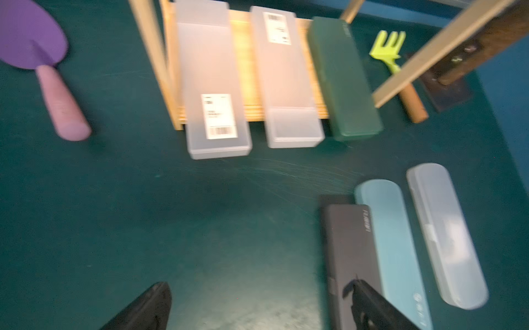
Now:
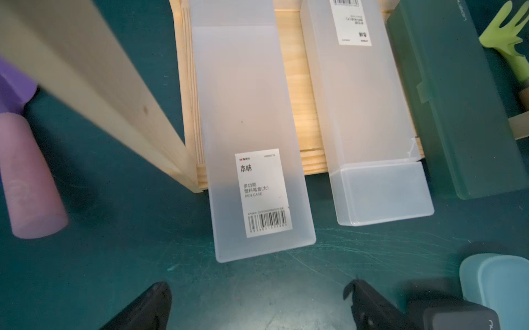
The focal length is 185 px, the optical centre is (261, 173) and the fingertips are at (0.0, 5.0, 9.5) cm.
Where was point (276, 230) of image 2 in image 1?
[227, 136]
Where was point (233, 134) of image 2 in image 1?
[201, 84]
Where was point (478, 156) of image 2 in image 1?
[353, 112]
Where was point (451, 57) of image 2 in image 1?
[338, 56]
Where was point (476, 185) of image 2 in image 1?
[351, 127]
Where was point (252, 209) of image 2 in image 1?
[212, 124]
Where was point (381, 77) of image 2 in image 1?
[296, 63]
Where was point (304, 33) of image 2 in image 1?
[252, 36]
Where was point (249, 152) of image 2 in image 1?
[210, 94]
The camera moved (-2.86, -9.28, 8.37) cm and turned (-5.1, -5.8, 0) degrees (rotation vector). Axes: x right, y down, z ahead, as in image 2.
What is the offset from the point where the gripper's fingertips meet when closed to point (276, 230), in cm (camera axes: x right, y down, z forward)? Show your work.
Match in image 1: (227, 136)
Lens distortion: small
With the camera's turn undone = (227, 136) rotated by (5.1, 5.8, 0) degrees = (246, 119)
Shift in y = 119 - 230 = -111 px
Pixels from centre = 119 - 173 = -54 px
Depth = (focal length * move down - pixels from centre * move ahead) / shift = (185 * (-9.28) - (-54) * 8.37) / (-111) = (-1716.8 - (-451.98)) / (-111) = -1264.82 / (-111) = 11.4 cm
Right of the camera: about 0.9 cm
Down from the camera: about 3.3 cm
Offset = (right, down, depth) - fingertips = (0.9, 3.3, 11.4) - (0.0, 5.0, 9.5) = (0.9, -1.7, 1.9) cm
Would the fingertips close on that exact spot? no
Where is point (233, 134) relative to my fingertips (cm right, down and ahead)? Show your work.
Match in image 1: (201, 84)
Lens distortion: small, but non-square pixels can throw off triangulation
Depth: about 13.5 cm
Right of the camera: about -2.1 cm
Down from the camera: about -2.7 cm
Offset = (right, down, depth) - fingertips = (-2.1, -2.7, 13.5) - (0.0, 5.0, 9.5) = (-2.1, -7.7, 4.0) cm
Would the fingertips close on that exact spot? no
